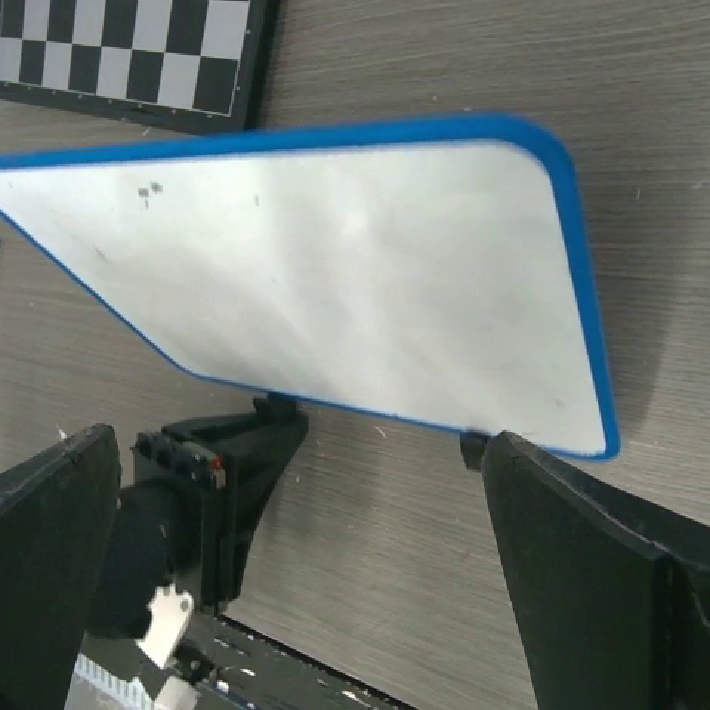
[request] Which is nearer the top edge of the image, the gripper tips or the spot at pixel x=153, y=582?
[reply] the gripper tips
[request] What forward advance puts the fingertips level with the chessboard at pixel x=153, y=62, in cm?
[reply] 38.1
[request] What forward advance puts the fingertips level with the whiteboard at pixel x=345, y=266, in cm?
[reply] 11.5
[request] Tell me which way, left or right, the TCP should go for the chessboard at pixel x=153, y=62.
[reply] left
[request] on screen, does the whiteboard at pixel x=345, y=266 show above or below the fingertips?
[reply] above
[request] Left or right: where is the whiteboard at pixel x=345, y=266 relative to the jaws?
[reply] right
